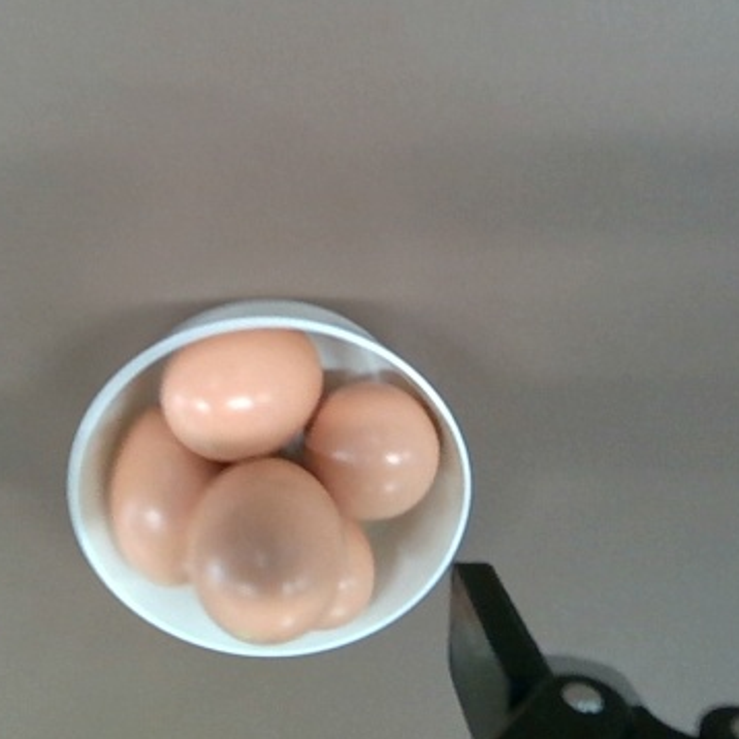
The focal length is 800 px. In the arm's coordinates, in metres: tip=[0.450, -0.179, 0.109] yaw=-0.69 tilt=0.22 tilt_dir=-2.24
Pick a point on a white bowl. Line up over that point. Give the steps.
White bowl: at (407, 560)
Going straight down, the gripper lands at: (233, 422)
Offset right in the image: about 0.052 m
Offset up in the image: about -0.054 m
Image right, in the arm's axes = (cos(yaw), sin(yaw)) = (cos(-0.69), sin(-0.69)) = (0.771, -0.637)
Image up, in the arm's axes = (-sin(yaw), cos(yaw)) = (0.637, 0.771)
Move = offset right * image right + offset up * image up = 0.052 * (0.771, -0.637) + (-0.054) * (0.637, 0.771) = (0.006, -0.075) m
New position = tip + move = (0.450, -0.179) + (0.006, -0.075) = (0.456, -0.254) m
Distance to move = sqrt(0.006^2 + (-0.075)^2) = 0.075 m
Lined up already (within 0.02 m)? 0.075 >= 0.02, so no
